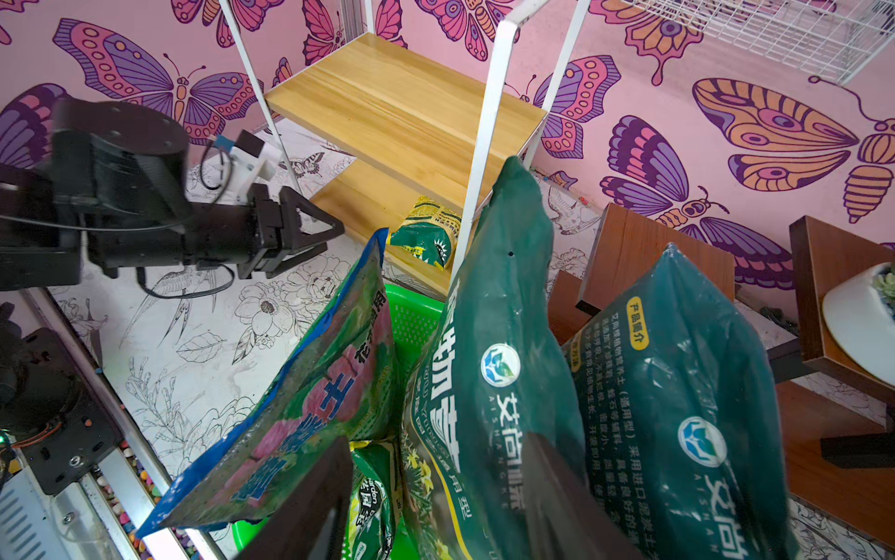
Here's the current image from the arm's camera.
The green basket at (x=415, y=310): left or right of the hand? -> left
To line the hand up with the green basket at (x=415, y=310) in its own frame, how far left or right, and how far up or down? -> 3.4 centimeters left, 12.6 centimeters down
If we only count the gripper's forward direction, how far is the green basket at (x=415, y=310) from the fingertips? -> 27.4 centimeters
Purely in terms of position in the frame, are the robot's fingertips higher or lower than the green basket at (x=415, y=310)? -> lower
